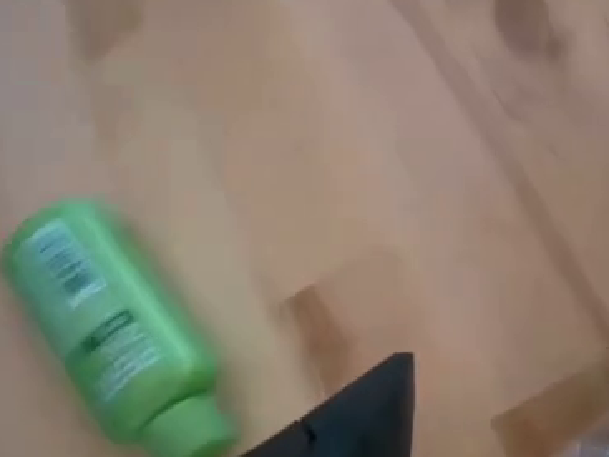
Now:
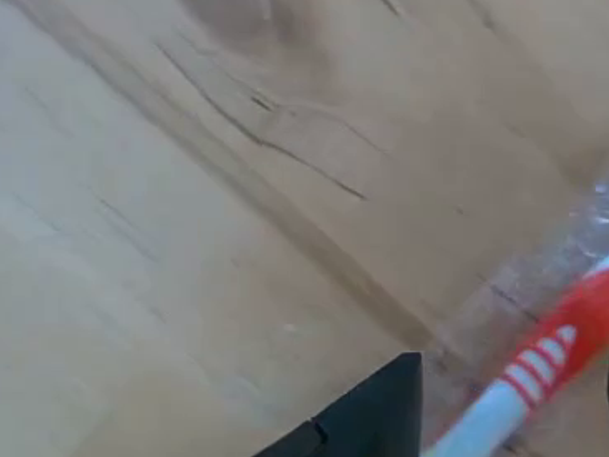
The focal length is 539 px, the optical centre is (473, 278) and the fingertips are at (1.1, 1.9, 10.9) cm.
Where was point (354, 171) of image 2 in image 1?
[567, 147]
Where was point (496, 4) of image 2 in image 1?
out of view
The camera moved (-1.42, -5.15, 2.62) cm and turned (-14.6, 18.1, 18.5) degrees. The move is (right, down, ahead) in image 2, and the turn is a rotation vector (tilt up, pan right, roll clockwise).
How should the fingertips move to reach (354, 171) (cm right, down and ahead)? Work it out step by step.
Same point in image 1: (567, 147)
Lens distortion: small
Without the rotation = (567, 147) rotated by (14.6, -18.1, -18.5) degrees = (322, -10)
Disparity in y = -10 − 171 = -181 px
Pixels from centre = -10 − 278 = -288 px
Depth = (focal length × move down − pixels from centre × move ahead) ÷ disparity = (539 × (-5.15) − (-288) × 2.62) ÷ (-181) = (-2775.85 − (-754.56)) ÷ (-181) = -2021.29 ÷ (-181) = 11.2 cm
Right of the camera = (x − centre x) × depth ÷ focal length = (354 − 473) × 11.2 ÷ 539 = -2.5 cm
Down from the camera = (y − centre y) × depth ÷ focal length = (171 − 278) × 11.2 ÷ 539 = -2.2 cm
Offset = (right, down, depth) − fingertips = (-2.5, -2.2, 11.2) − (1.1, 1.9, 10.9) = (-3.6, -4.1, 0.3) cm
Would closing now pinch that exact spot? no
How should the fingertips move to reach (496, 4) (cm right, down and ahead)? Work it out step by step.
Same point in image 1: out of view, so can't triangulate
Depth ≈ 10.9 cm
Right of the camera = (x − centre x) × depth ÷ focal length = (496 − 473) × 10.9 ÷ 539 = 0.5 cm
Down from the camera = (y − centre y) × depth ÷ focal length = (4 − 278) × 10.9 ÷ 539 = -5.5 cm
Offset = (right, down, depth) − fingertips = (0.5, -5.5, 10.9) − (1.1, 1.9, 10.9) = (-0.6, -7.4, 0.0) cm
Would closing now pinch that exact spot? no
